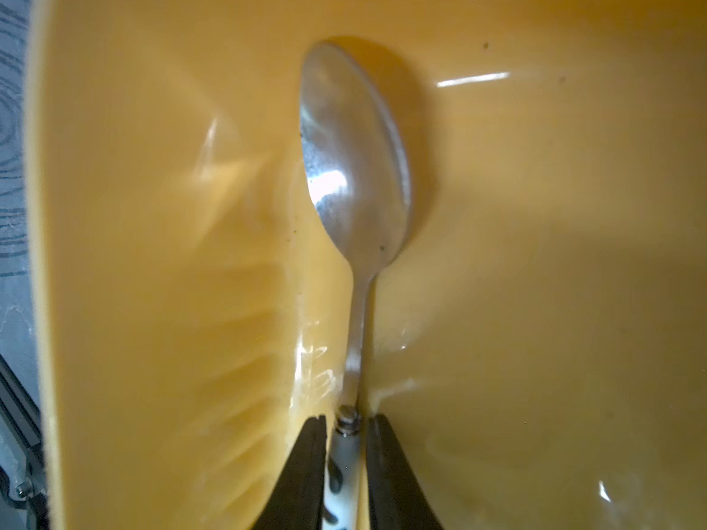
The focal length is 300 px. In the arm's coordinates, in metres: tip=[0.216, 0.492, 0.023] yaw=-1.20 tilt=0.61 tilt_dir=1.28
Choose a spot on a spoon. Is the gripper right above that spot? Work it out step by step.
Spoon: at (355, 162)
Where the gripper would land: (347, 431)
Gap right in the picture ≈ 0.006 m
Gap up in the picture ≈ 0.075 m
Picture right, in the arm's axes = (cos(yaw), sin(yaw)) = (cos(-1.20), sin(-1.20)) = (0.362, -0.932)
Picture up, in the arm's axes = (-sin(yaw), cos(yaw)) = (0.932, 0.362)
Move = gap right × picture right + gap up × picture up = 0.006 × (0.362, -0.932) + 0.075 × (0.932, 0.362) = (0.072, 0.022) m
Goal = tip + move = (0.216, 0.492) + (0.072, 0.022) = (0.288, 0.514) m
Distance to move = √(0.072² + 0.022²) = 0.075 m
Lined up (within 0.02 m)? 0.075 ≥ 0.02, so no
